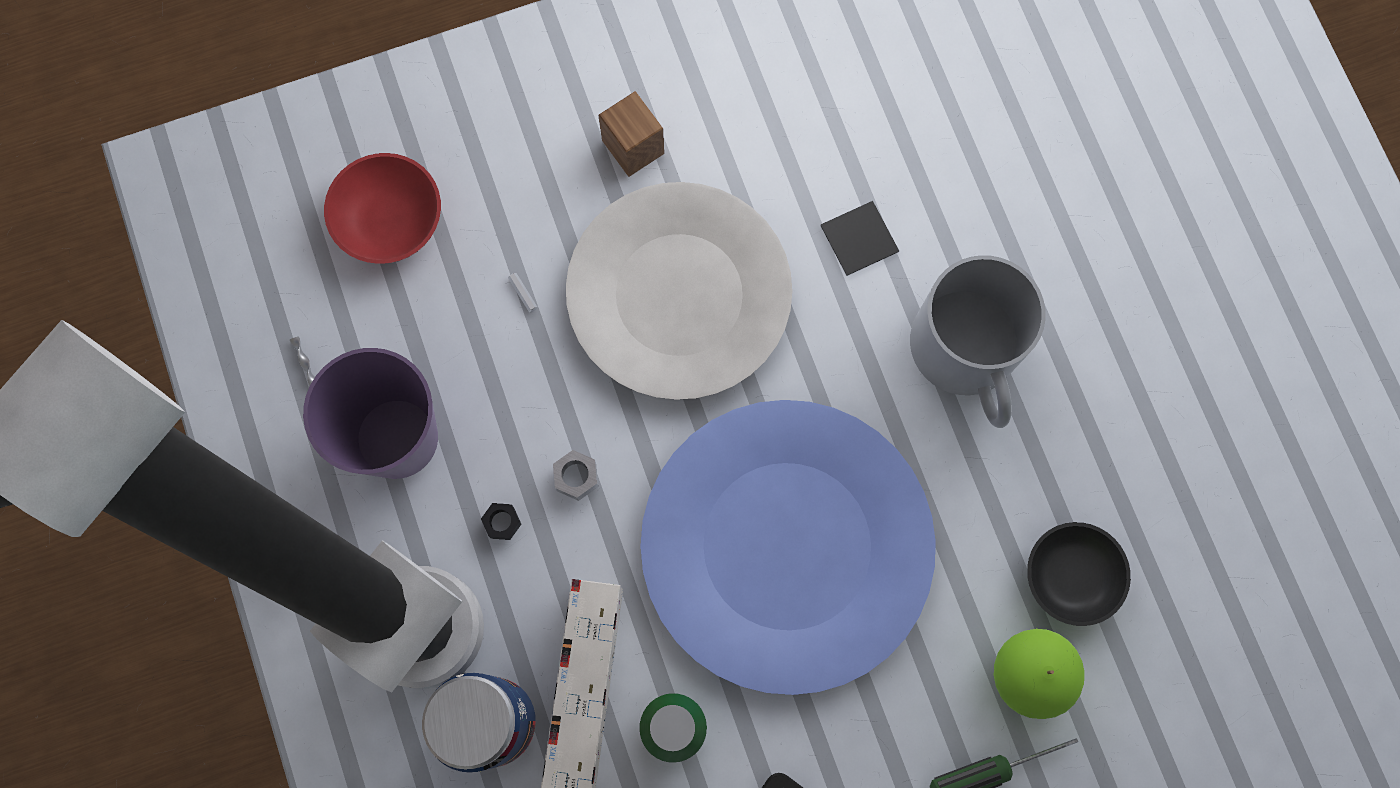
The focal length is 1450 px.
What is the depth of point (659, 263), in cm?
114.9
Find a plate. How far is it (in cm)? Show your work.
Position in the image: (679, 290)
Endpoints: (566, 290), (791, 290)
Apparent size = 791 - 566 = 225 px
True size: about 17.6 cm
Distance = focal length * true size / apparent size = 1450 * 17.6 / 225 = 113.4 cm
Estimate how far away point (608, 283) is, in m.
1.14
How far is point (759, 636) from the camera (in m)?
1.08
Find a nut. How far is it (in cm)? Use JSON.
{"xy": [492, 513], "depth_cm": 109.6}
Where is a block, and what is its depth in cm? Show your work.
Position in the image: (631, 133)
Endpoints: (613, 105), (650, 161)
Apparent size = sqrt((650 - 613)^2 + (161 - 105)^2) = 67 px
True size: about 5.5 cm
Distance = focal length * true size / apparent size = 1450 * 5.5 / 67 = 119.0 cm
